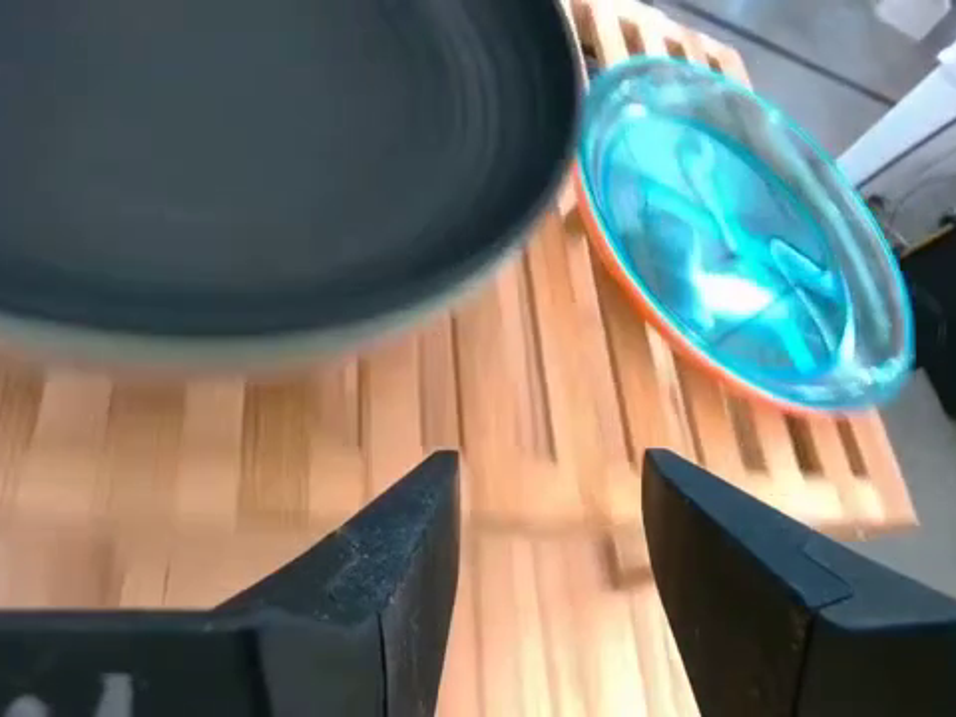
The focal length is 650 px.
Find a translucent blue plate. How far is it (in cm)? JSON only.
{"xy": [737, 238], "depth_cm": 25.2}
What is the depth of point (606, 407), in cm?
19.6
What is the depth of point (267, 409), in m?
0.15
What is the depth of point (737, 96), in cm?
28.4
